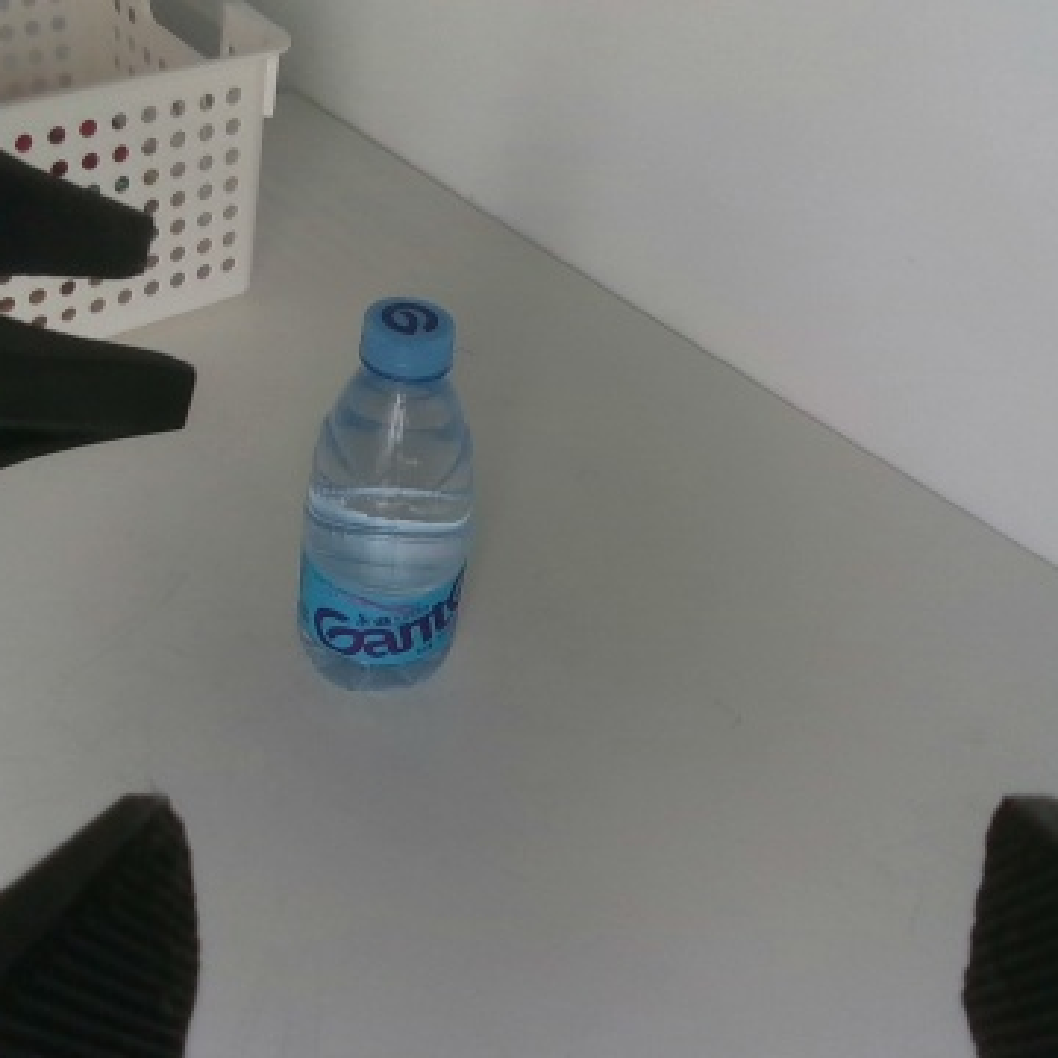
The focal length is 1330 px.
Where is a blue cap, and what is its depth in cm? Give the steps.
Position in the image: (409, 333)
Edge pixels: (362, 333), (449, 344)
Apparent size = √((449 − 362)² + (344 − 333)²) = 88 px
True size ≈ 3.0 cm
Distance from the camera = focal length × true size ÷ apparent size = 1330 × 3.0 ÷ 88 = 45.3 cm
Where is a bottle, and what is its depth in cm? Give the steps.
Position in the image: (389, 480)
Edge pixels: (309, 488), (470, 500)
Apparent size = √((470 − 309)² + (500 − 488)²) = 161 px
True size ≈ 5.8 cm
Distance from the camera = focal length × true size ÷ apparent size = 1330 × 5.8 ÷ 161 = 47.9 cm
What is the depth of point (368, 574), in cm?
48.1
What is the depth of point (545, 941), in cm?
48.4
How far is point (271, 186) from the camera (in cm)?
84.5
